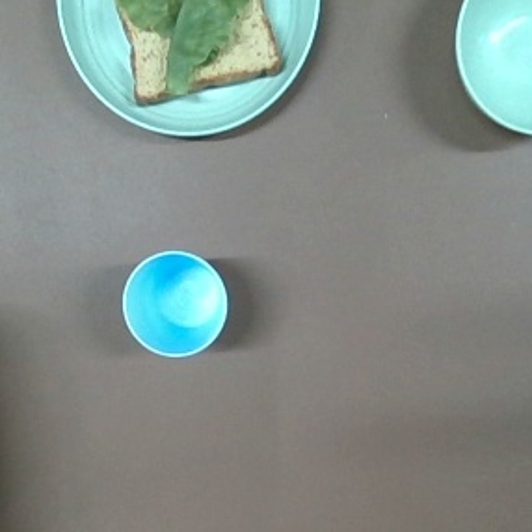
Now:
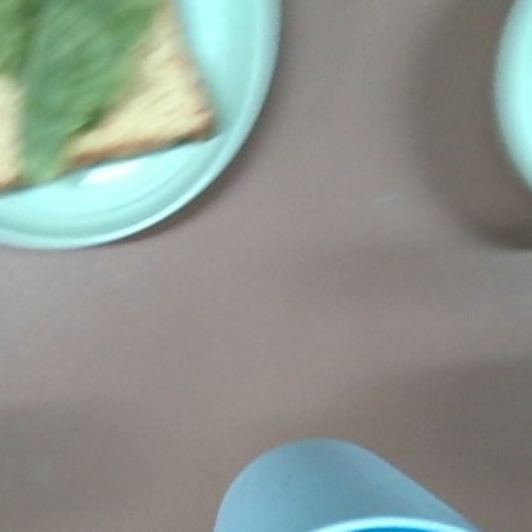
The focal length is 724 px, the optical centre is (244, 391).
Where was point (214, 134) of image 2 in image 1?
[280, 71]
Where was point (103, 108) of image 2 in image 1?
[216, 51]
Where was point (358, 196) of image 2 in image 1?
[368, 112]
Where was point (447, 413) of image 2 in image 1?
[422, 257]
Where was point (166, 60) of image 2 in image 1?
[255, 23]
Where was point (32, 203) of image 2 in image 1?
[168, 109]
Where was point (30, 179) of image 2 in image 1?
[168, 94]
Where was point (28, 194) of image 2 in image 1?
[166, 104]
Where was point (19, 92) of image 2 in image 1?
[165, 41]
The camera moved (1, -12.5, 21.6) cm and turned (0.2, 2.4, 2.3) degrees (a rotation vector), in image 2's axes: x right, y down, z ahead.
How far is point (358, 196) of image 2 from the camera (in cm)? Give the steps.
In image 1: (368, 112)
Lens distortion: small
With the camera's turn undone = (368, 112) rotated by (-0.2, -2.4, -2.3) degrees = (326, 112)
Shift in y = 112 - 196 = -84 px
Pixels from centre = 112 - 391 = -279 px
Depth = (focal length * move down - pixels from centre * move ahead) / shift = (724 * (-12.5) - (-279) * 21.6) / (-84) = (-9050 - (-6026.4)) / (-84) = -3023.6 / (-84) = 36.0 cm
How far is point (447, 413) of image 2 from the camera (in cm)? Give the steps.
In image 1: (422, 257)
Lens distortion: small
With the camera's turn undone = (422, 257) rotated by (-0.2, -2.4, -2.3) degrees = (385, 254)
Shift in y = 254 - 413 = -159 px
Pixels from centre = 254 - 391 = -137 px
Depth = (focal length * move down - pixels from centre * move ahead) / shift = (724 * (-12.5) - (-137) * 21.6) / (-159) = (-9050 - (-2959.2)) / (-159) = -6090.8 / (-159) = 38.3 cm
